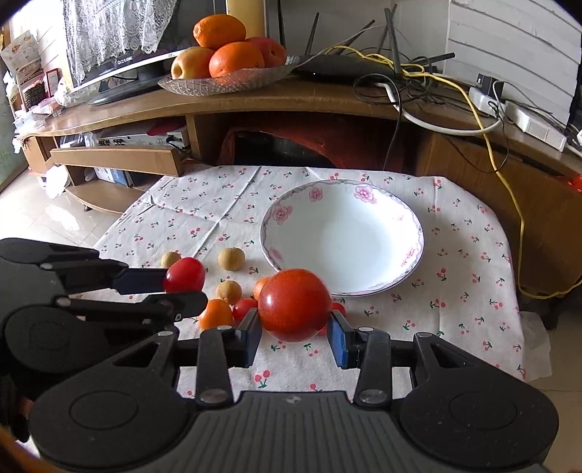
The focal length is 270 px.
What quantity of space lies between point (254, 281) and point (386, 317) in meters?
0.146

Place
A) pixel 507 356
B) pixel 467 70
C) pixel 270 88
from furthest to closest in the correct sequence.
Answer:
pixel 467 70, pixel 270 88, pixel 507 356

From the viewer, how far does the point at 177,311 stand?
0.500 ft

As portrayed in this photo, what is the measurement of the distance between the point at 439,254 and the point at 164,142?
20.77 inches

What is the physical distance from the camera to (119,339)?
9.8cm

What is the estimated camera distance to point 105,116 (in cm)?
43.0

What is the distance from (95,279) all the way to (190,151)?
0.408m

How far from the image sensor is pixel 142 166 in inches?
18.69

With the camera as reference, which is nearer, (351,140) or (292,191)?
(292,191)

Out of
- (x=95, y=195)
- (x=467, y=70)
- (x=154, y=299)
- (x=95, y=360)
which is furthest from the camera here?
(x=95, y=195)

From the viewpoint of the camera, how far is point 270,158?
0.514 metres

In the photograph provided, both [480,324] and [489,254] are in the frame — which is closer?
[480,324]

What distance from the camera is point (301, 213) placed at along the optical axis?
1.132 feet

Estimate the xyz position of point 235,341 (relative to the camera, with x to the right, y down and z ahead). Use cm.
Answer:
(-2.2, 3.4, 9.9)

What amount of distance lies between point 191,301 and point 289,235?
172 millimetres

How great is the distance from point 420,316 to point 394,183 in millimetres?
205

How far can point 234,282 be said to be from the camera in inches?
10.62

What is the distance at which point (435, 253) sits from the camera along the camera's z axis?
301 mm

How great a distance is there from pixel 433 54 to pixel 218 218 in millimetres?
665

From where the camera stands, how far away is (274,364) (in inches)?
9.08

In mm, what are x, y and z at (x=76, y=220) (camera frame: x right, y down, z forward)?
(-897, -133, 851)

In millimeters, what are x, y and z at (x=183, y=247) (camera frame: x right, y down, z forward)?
(-144, -7, 337)

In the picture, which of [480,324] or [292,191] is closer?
[480,324]
